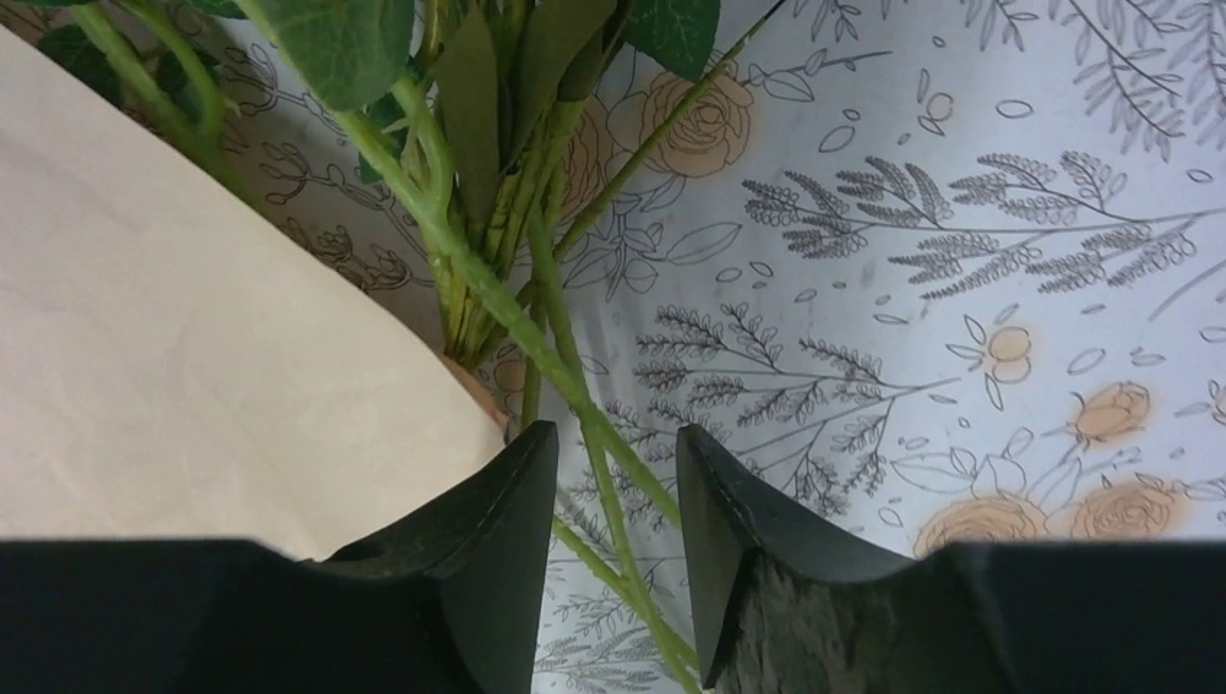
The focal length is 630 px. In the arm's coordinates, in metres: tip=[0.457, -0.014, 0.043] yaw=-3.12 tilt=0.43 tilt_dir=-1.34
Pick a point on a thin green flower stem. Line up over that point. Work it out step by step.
Thin green flower stem: pixel (641, 600)
Spot straight below the gripper: (629, 362)
Gap right in the image ~ 0.004 m
Gap up in the image ~ -0.092 m
Image right, in the arm's axes = (cos(yaw), sin(yaw)) = (cos(-3.12), sin(-3.12)) = (-1.000, -0.022)
Image up, in the arm's axes = (-sin(yaw), cos(yaw)) = (0.022, -1.000)
Move = gap right * image right + gap up * image up = 0.004 * (-1.000, -0.022) + (-0.092) * (0.022, -1.000) = (-0.006, 0.092) m
Goal = tip + move = (0.457, -0.014) + (-0.006, 0.092) = (0.451, 0.078) m
Length of the move = sqrt((-0.006)**2 + 0.092**2) = 0.092 m
Lined up before moving (within 0.02 m)? 0.092 >= 0.02, so no
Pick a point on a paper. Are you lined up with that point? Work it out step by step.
Paper: pixel (172, 331)
Spot straight below the gripper: (629, 362)
Gap right in the image ~ -0.141 m
Gap up in the image ~ 0.006 m
Image right, in the arm's axes = (cos(yaw), sin(yaw)) = (cos(-3.12), sin(-3.12)) = (-1.000, -0.022)
Image up, in the arm's axes = (-sin(yaw), cos(yaw)) = (0.022, -1.000)
Move = gap right * image right + gap up * image up = -0.141 * (-1.000, -0.022) + 0.006 * (0.022, -1.000) = (0.141, -0.003) m
Goal = tip + move = (0.457, -0.014) + (0.141, -0.003) = (0.598, -0.017) m
Length of the move = sqrt(0.141**2 + (-0.003)**2) = 0.141 m
Lined up (within 0.02 m)? 0.141 >= 0.02, so no
